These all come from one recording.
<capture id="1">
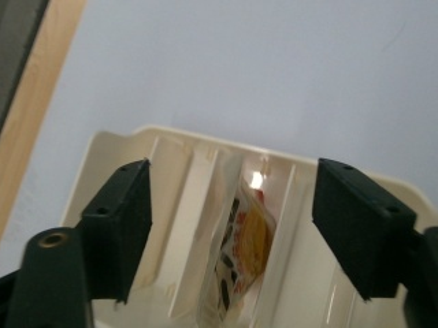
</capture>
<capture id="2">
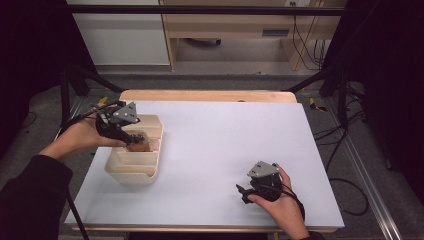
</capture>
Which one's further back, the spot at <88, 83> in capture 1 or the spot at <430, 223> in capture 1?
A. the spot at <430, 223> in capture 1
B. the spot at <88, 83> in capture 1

B

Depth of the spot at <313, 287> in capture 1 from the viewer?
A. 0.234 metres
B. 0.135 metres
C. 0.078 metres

A

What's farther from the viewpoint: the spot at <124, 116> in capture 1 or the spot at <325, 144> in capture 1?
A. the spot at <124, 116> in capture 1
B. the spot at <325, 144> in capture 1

A

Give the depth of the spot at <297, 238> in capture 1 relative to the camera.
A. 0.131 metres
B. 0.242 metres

B

